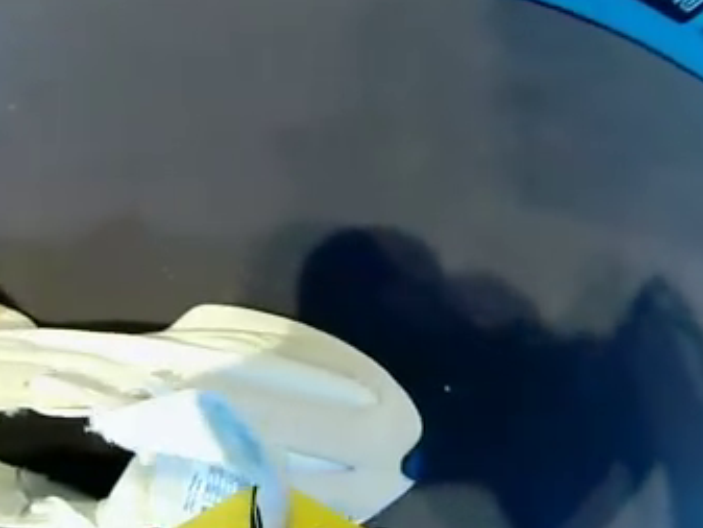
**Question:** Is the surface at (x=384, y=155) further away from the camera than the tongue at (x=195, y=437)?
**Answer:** yes

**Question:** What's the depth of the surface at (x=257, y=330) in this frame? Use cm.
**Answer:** about 18.8 cm

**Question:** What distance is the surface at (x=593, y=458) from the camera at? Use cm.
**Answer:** about 22.0 cm

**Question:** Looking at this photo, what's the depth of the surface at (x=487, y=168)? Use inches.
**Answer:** about 8.8 in

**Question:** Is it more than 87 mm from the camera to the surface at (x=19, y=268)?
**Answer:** yes

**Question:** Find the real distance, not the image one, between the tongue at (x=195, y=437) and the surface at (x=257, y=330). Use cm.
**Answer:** about 8.2 cm

